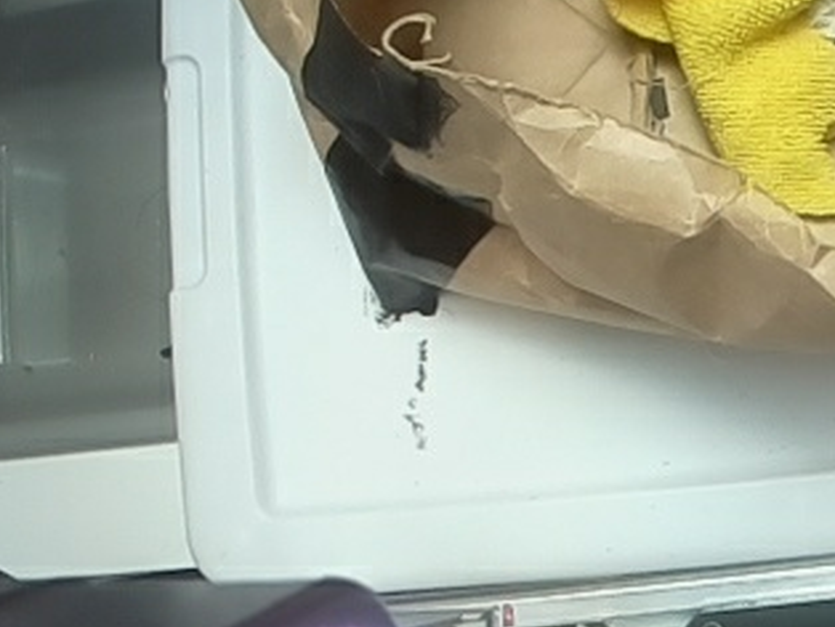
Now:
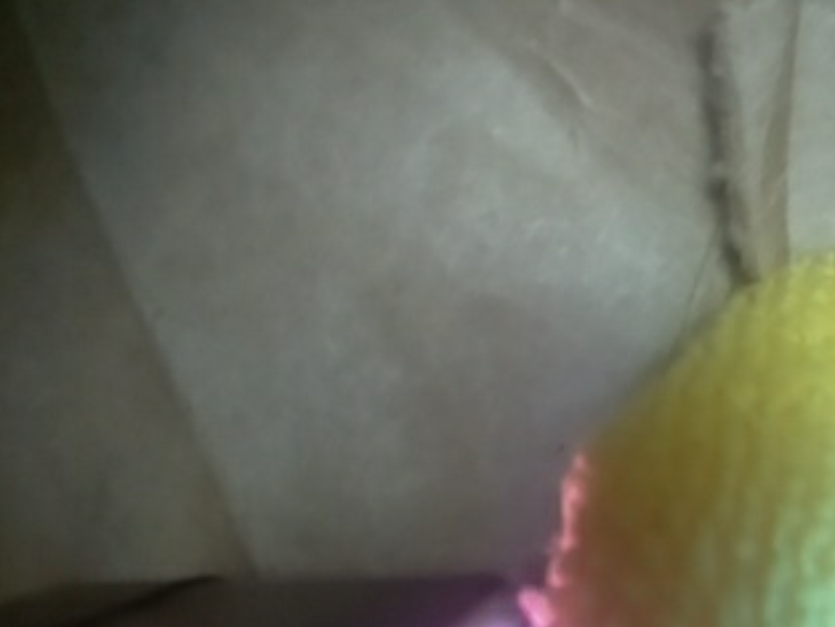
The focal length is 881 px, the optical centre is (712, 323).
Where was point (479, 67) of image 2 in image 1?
out of view
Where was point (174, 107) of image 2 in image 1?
out of view
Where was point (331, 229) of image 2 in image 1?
out of view
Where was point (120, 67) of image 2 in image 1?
out of view
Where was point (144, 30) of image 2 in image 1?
out of view
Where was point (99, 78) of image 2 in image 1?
out of view
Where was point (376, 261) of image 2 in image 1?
out of view
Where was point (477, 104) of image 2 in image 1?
out of view
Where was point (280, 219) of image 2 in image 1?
out of view
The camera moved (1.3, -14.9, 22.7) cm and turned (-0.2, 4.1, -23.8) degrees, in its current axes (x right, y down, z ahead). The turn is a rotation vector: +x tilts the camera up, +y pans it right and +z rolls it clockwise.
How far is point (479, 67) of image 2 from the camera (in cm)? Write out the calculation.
Match in image 1: out of view, so can't triangulate
Depth by eye ≈ 7.3 cm
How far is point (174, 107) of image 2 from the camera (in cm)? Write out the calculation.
Match in image 1: out of view, so can't triangulate
Depth by eye ≈ 7.1 cm
